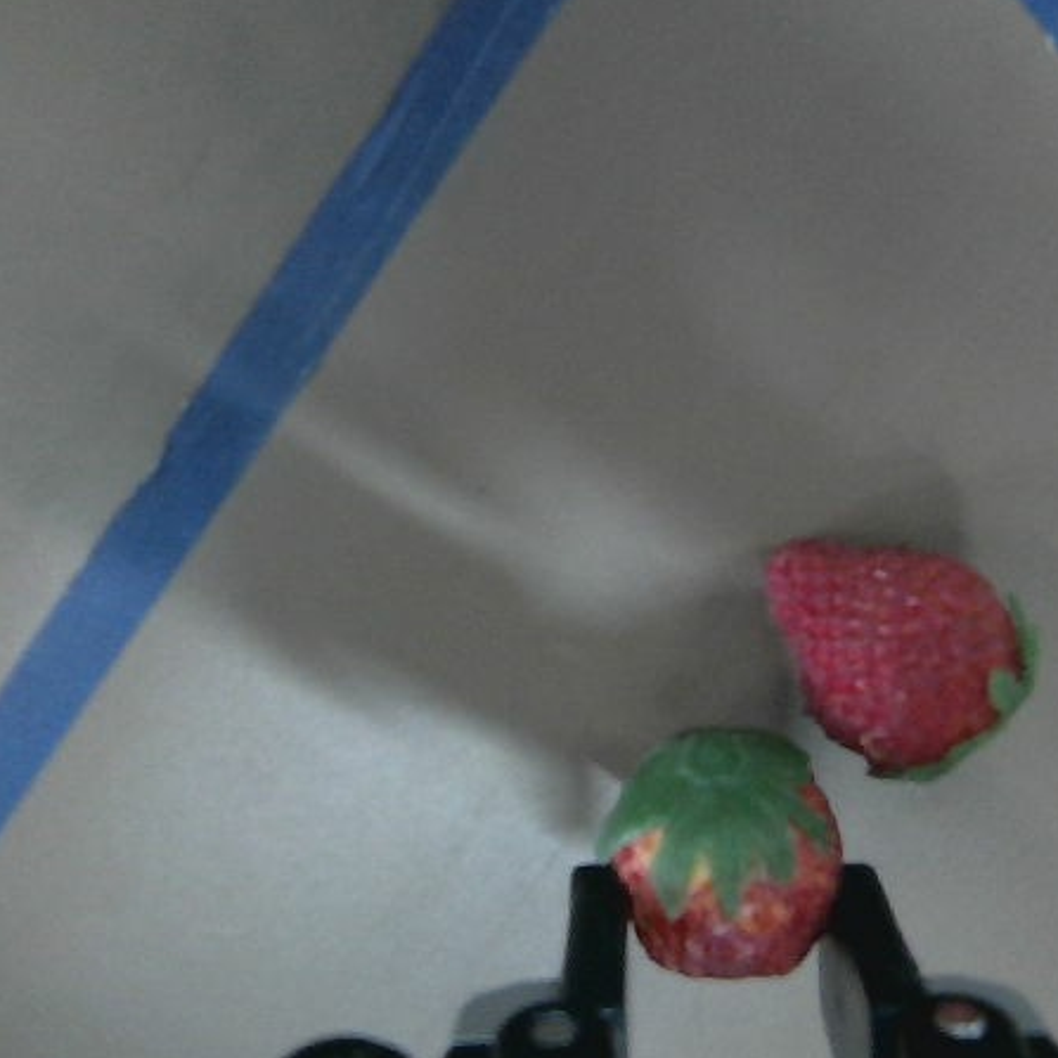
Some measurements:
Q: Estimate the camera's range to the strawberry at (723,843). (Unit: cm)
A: 13.8
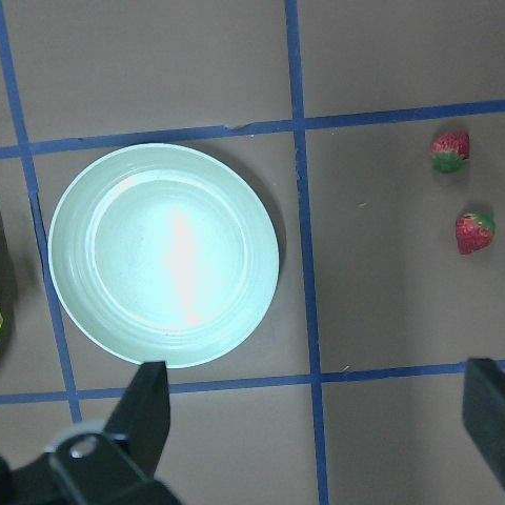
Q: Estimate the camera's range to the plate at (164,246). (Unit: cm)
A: 43.7
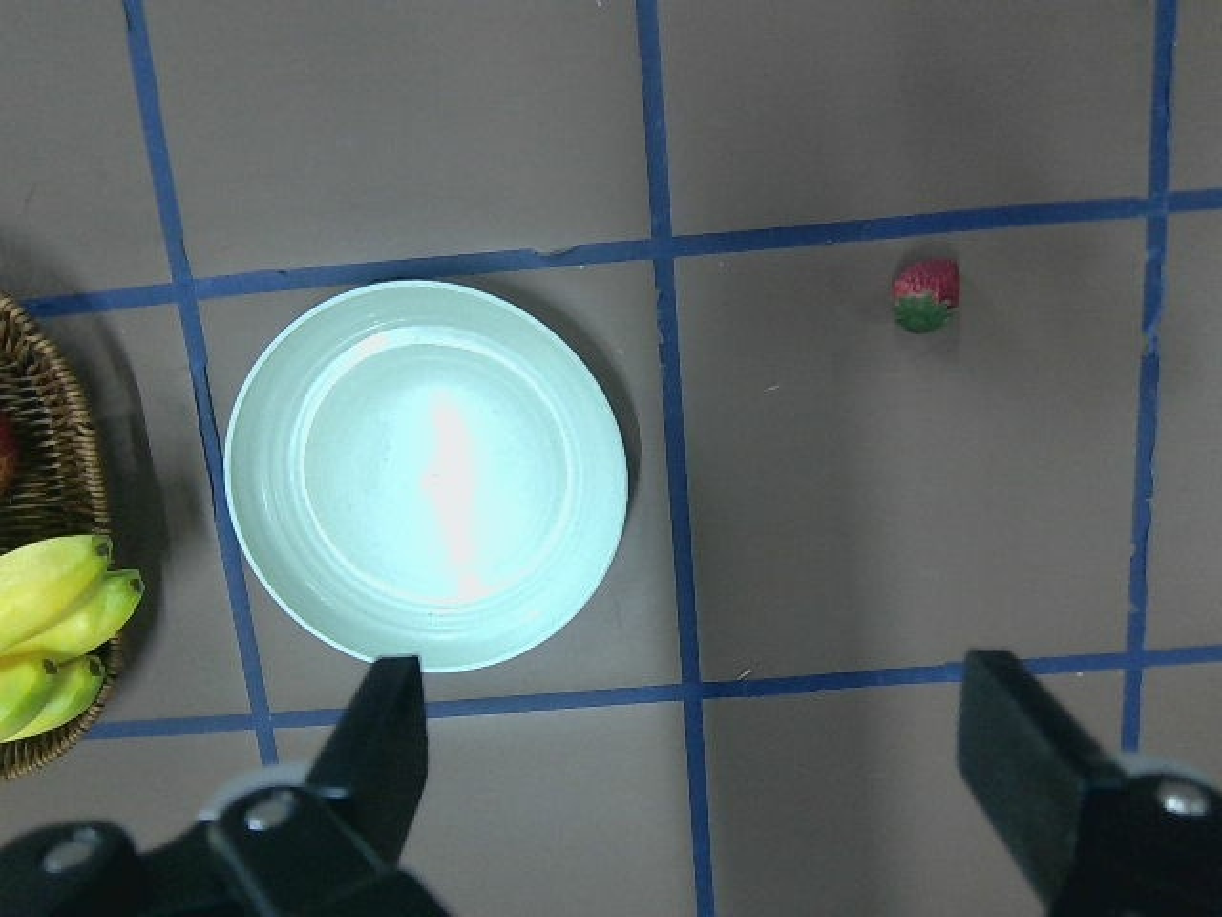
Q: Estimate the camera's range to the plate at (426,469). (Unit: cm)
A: 45.5
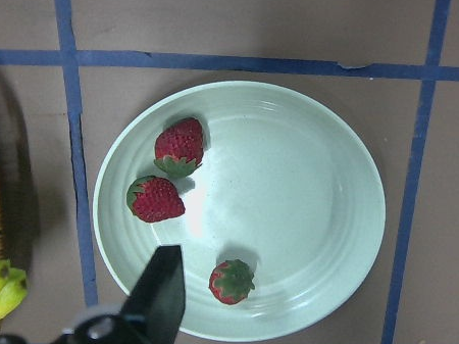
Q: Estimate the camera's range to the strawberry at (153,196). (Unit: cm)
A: 30.9
